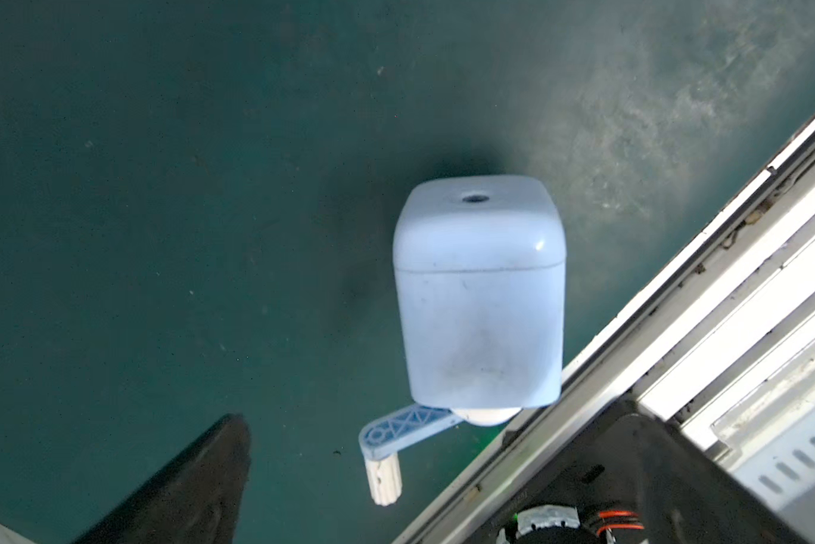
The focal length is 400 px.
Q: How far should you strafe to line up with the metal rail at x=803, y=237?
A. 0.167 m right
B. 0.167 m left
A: A. 0.167 m right
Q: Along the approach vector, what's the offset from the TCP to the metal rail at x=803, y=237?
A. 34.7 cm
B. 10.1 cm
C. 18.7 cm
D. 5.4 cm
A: B. 10.1 cm
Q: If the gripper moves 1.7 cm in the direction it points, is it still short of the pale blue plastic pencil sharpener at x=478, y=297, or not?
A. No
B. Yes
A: B. Yes
